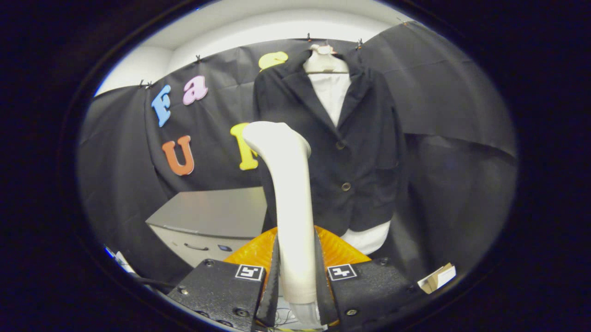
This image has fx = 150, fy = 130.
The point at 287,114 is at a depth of 33.8 centimeters.
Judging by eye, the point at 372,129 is 36.5 centimeters from the camera.
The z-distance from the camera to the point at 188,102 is 69.2 centimeters.
